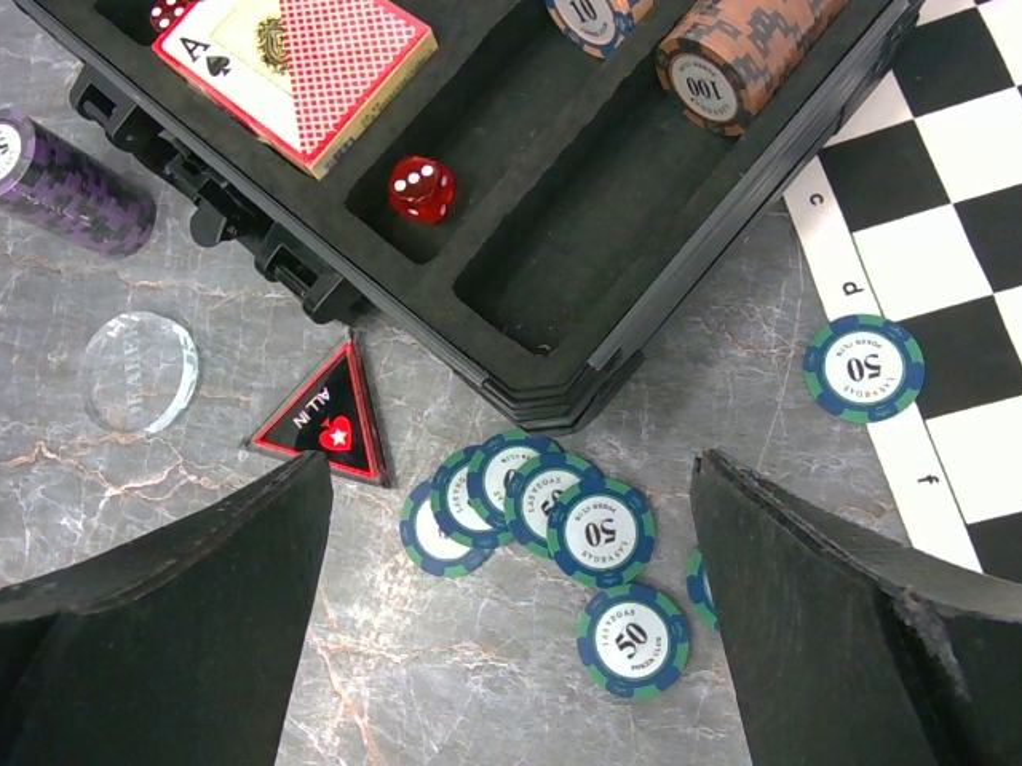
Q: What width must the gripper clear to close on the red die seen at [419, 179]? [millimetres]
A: 23
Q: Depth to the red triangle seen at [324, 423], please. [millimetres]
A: 286
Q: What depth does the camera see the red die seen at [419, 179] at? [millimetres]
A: 238
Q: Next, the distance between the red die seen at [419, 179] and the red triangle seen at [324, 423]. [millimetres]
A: 110
